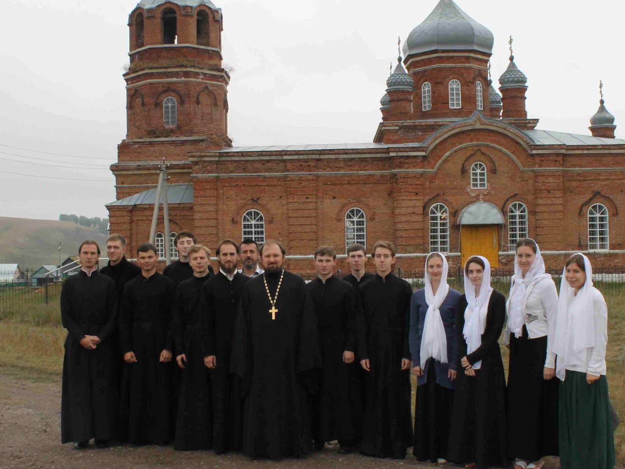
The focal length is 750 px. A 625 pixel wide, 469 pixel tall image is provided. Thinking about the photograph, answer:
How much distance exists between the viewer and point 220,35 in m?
28.2

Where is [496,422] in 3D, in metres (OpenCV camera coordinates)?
(1.36, 1.39, 5.55)

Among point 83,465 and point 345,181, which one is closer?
point 83,465

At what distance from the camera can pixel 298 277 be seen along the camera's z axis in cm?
627

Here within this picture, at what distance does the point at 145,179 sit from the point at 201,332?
2214 cm

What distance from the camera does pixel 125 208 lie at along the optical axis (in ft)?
84.5

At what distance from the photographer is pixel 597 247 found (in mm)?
24787

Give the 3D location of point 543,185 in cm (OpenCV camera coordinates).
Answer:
(749, -158, 2435)

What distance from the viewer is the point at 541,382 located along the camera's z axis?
5.57 meters

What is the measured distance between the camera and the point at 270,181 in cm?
2483

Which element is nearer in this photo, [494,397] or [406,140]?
[494,397]

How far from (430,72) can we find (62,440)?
23392 mm

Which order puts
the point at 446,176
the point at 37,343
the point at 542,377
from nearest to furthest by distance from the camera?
the point at 542,377
the point at 37,343
the point at 446,176

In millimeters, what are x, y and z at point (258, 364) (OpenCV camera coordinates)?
(-435, 1045, 5996)

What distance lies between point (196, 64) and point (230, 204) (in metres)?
5.98

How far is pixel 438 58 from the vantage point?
27.2 m

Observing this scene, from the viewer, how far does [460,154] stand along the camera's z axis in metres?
24.3

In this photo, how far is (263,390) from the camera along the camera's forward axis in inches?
234

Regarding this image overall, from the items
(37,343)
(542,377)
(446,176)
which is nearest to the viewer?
(542,377)

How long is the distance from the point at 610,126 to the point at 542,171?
989cm

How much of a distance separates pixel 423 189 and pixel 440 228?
138 centimetres

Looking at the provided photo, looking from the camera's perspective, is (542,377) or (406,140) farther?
(406,140)

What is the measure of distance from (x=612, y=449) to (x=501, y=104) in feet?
83.6
